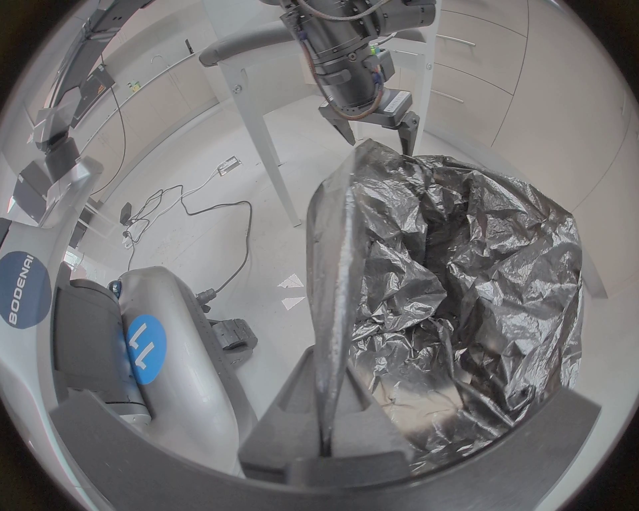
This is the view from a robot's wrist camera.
How far is point [259, 186] from where the picture was taken? Answer: 61.8 centimeters.
Quick one: depth of point [199, 328]? Answer: 21.3 centimeters.
How far does the camera sit from point [281, 146]? Answer: 72.8 centimeters.
How far is point [284, 342] located from point [199, 328]? Answer: 21.0 centimeters.
